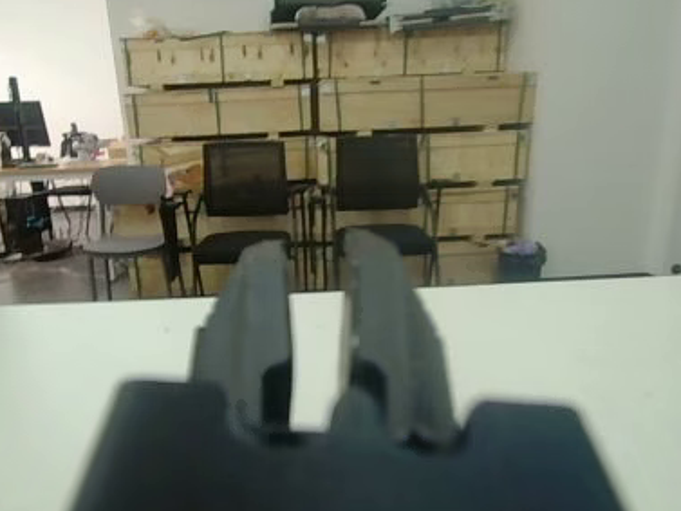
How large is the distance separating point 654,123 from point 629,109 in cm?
13.8

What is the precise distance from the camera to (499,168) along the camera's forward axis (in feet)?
9.821

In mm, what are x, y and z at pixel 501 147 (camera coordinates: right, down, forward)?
(864, -581, 2975)

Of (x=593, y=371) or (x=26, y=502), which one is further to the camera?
(x=593, y=371)

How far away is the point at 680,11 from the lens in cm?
263.5

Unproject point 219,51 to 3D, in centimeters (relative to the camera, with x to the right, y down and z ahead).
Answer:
(-68.7, -115.1, 307.1)

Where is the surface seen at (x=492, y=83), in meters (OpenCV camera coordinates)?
(0.799, -0.903, 2.937)

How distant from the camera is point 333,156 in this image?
2837mm

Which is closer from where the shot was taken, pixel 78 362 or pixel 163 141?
pixel 78 362

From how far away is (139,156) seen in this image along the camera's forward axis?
2974mm

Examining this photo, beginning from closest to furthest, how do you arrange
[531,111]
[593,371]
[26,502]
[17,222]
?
[26,502] < [593,371] < [531,111] < [17,222]

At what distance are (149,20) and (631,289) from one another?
3.237m

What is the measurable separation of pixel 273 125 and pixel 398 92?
715mm

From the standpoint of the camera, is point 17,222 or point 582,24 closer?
point 582,24

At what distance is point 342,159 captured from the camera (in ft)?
9.059

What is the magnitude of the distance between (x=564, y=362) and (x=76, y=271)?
3487 mm

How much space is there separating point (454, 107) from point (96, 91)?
248.4 centimetres

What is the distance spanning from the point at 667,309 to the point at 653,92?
255.9 centimetres

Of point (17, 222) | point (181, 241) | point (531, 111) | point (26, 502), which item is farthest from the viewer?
point (17, 222)

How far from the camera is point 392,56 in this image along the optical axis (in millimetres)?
3073

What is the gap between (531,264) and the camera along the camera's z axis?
2.836 meters

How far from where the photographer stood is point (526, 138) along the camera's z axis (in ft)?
9.694

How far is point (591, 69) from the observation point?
2746 millimetres
